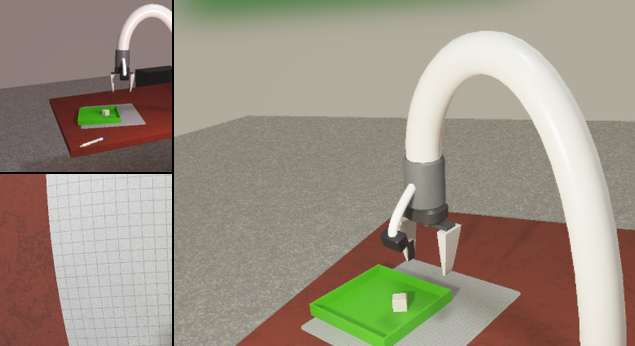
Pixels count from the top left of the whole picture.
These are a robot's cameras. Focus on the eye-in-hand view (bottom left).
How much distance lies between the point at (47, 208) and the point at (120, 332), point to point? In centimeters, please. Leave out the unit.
10.2

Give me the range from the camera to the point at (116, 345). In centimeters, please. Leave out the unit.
20.1

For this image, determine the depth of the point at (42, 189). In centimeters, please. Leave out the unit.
19.0

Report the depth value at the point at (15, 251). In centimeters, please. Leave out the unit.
20.5

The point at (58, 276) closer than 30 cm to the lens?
yes

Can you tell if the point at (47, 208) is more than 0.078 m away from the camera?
yes

